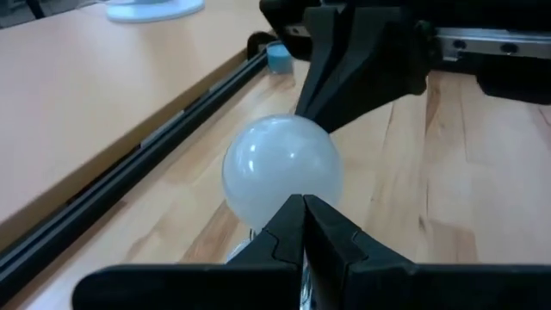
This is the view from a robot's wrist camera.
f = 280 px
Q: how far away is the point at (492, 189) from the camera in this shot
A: Around 286 millimeters.
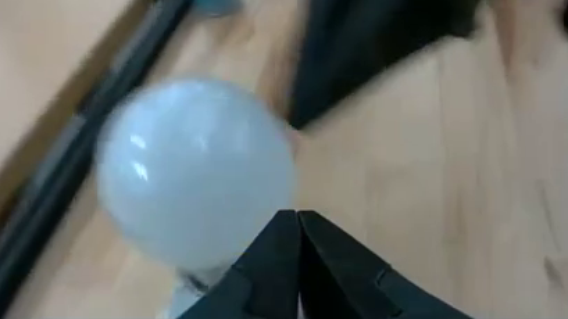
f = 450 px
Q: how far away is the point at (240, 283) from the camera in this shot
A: Around 67 millimeters.
